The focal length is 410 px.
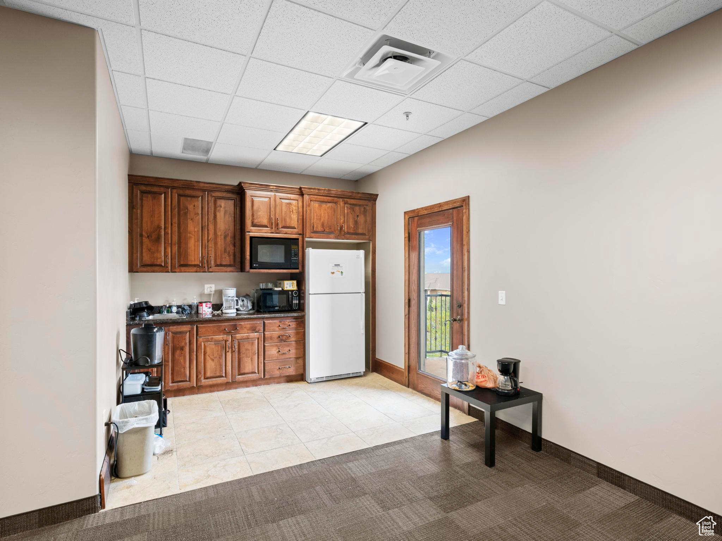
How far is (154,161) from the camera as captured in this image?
4633 mm

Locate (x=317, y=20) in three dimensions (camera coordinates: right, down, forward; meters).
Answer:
(-0.23, -1.31, 2.12)

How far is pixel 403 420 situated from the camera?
3.63m

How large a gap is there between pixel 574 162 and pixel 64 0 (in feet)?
10.1

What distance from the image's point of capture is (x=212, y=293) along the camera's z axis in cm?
498

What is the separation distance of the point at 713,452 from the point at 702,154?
61.1 inches

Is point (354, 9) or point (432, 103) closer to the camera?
point (354, 9)

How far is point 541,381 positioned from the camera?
119 inches

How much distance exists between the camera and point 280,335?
15.6 feet

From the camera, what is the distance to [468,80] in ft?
9.13

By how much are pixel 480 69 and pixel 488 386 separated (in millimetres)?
2264

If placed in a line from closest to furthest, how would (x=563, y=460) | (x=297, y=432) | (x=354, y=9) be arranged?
(x=354, y=9)
(x=563, y=460)
(x=297, y=432)

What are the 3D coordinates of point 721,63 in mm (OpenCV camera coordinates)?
(1838, -1058, 2074)

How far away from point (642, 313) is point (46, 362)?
10.9 feet

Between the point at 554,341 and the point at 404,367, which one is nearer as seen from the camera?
the point at 554,341

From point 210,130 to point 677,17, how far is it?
3.42m

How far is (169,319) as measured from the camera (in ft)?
13.8

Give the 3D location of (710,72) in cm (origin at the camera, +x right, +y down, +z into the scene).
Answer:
(182, -103, 211)

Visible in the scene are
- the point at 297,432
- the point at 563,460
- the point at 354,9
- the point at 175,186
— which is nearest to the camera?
the point at 354,9

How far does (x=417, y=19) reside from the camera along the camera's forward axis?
2121 millimetres

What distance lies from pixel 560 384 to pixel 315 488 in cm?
182

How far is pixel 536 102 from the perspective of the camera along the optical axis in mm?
3086
